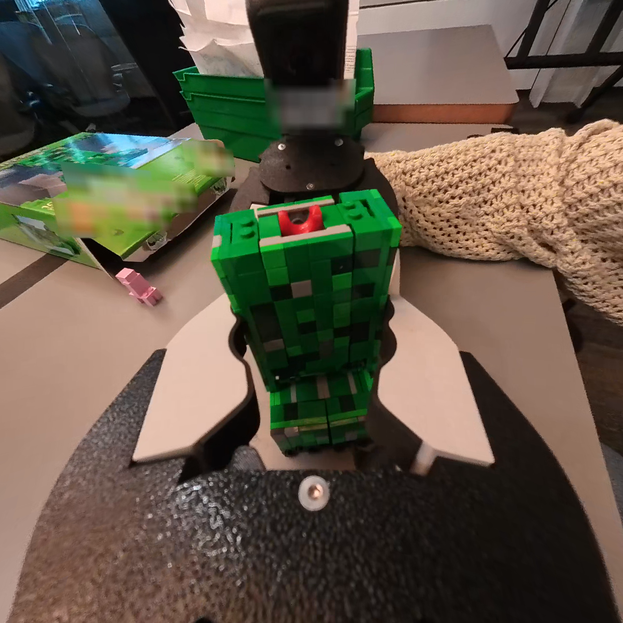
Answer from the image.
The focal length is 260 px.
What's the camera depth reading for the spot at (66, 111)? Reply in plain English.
2455mm, roughly.

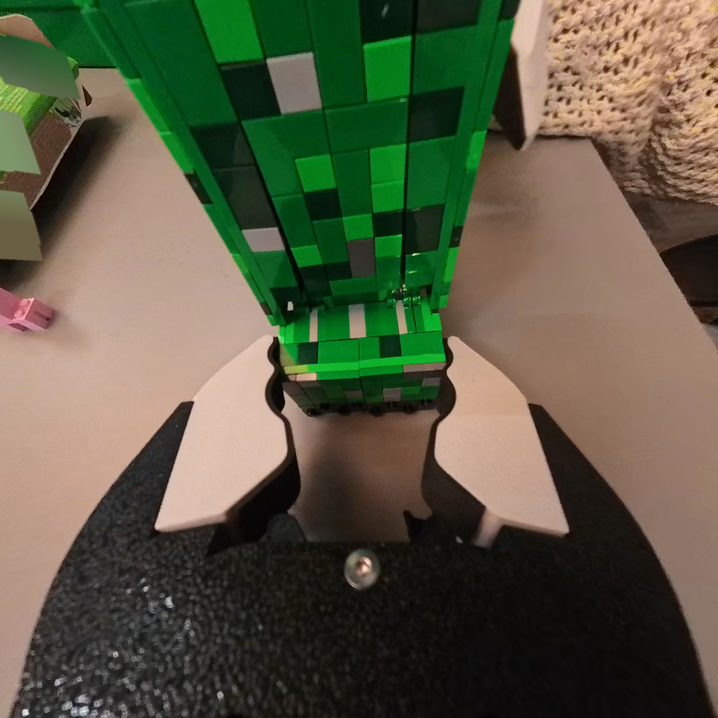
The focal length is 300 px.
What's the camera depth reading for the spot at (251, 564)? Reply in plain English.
50mm, roughly.

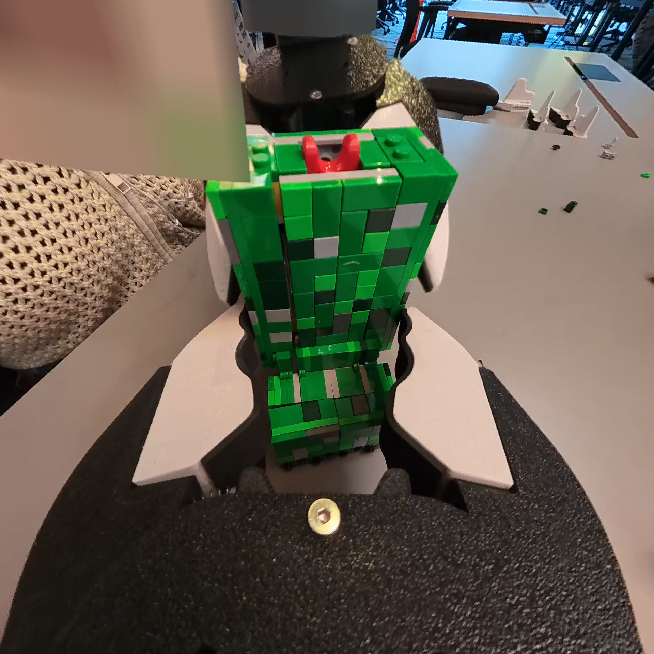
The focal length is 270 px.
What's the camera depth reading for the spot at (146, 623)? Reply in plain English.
38mm, roughly.

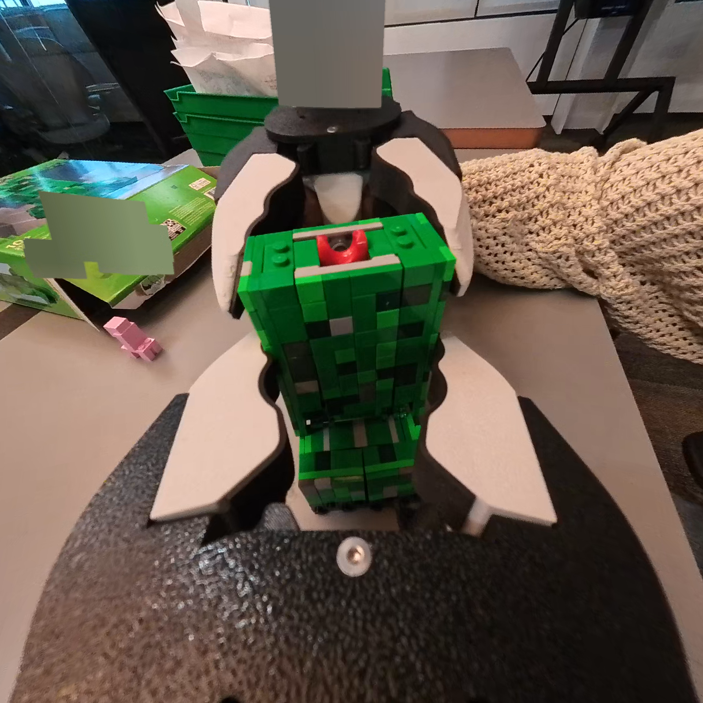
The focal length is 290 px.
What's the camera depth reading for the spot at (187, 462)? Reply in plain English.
69mm, roughly.

